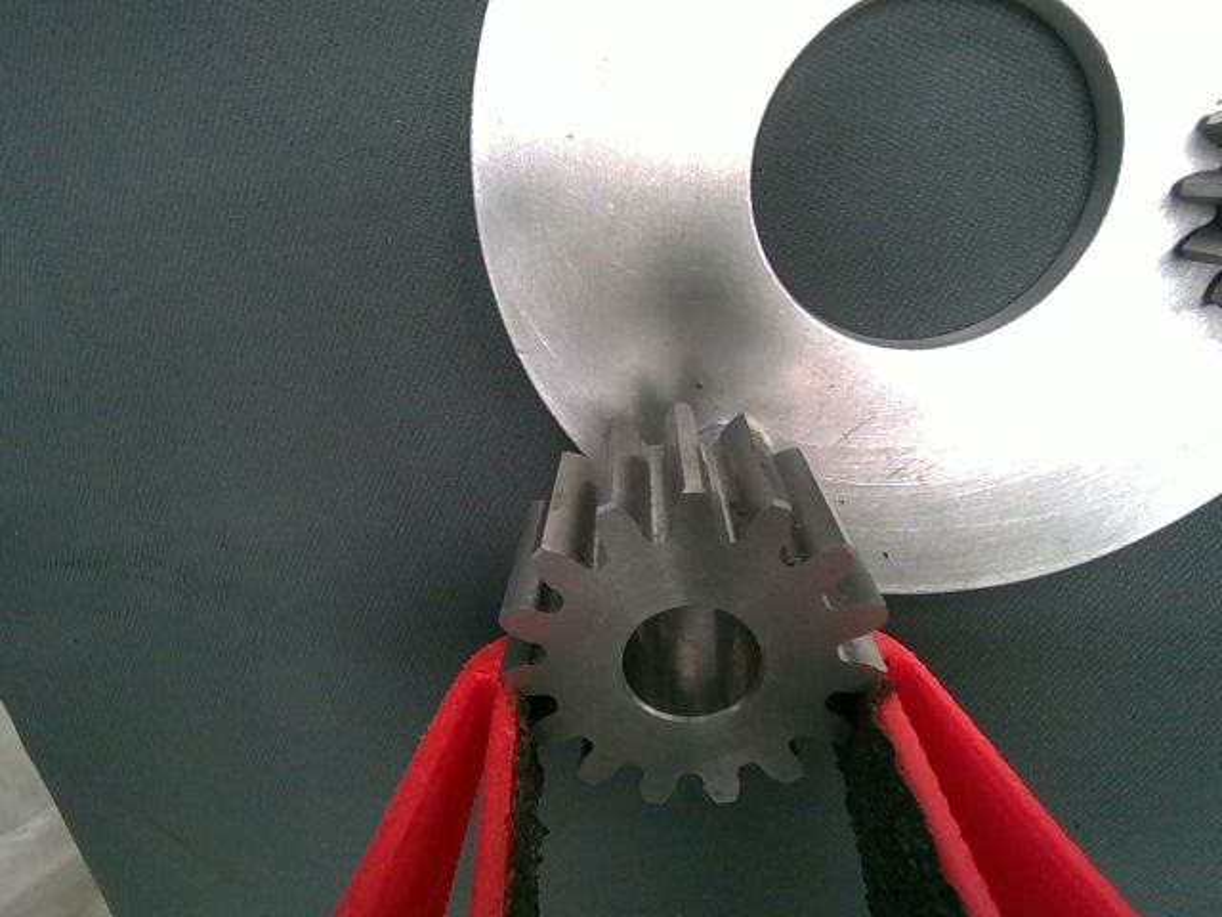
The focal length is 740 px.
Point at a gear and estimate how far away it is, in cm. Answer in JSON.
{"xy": [652, 612], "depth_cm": 7.6}
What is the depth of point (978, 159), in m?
0.108
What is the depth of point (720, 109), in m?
0.107
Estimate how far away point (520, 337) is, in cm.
12.4
